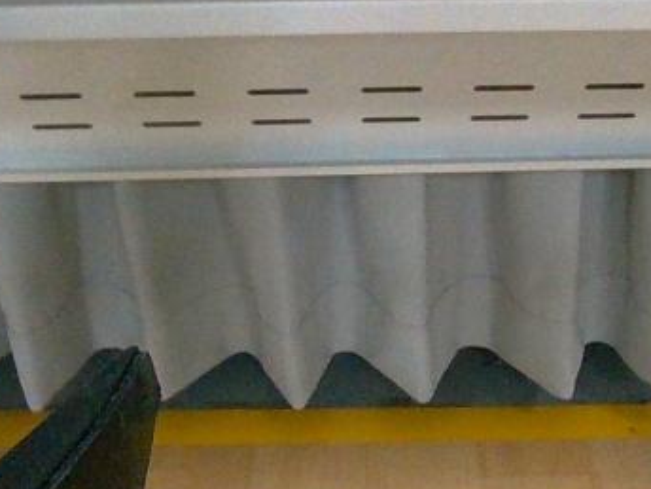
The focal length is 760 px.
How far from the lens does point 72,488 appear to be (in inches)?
3.23

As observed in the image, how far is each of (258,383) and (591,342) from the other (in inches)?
14.33

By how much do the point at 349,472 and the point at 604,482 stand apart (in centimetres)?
25.1

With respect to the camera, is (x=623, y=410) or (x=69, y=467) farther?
(x=623, y=410)

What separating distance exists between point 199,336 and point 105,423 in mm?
722

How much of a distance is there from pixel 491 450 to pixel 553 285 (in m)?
0.185

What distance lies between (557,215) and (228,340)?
1.190 feet

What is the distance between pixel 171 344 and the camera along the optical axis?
77.6 centimetres

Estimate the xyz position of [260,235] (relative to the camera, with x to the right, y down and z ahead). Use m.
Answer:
(-0.059, -0.009, 0.701)

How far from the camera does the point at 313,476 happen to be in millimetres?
767

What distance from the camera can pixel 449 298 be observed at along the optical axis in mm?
783

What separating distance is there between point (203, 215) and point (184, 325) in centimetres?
12.7

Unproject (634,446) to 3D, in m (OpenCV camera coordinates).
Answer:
(0.318, 0.207, 0.773)

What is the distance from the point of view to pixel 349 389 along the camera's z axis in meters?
0.849

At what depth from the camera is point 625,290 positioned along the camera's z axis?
2.480ft

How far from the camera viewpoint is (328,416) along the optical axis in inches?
32.56

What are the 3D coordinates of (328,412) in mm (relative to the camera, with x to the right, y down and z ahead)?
(4, 180, 833)

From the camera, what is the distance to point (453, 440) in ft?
2.602

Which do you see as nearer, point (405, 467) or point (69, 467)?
point (69, 467)

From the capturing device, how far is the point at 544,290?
28.92 inches
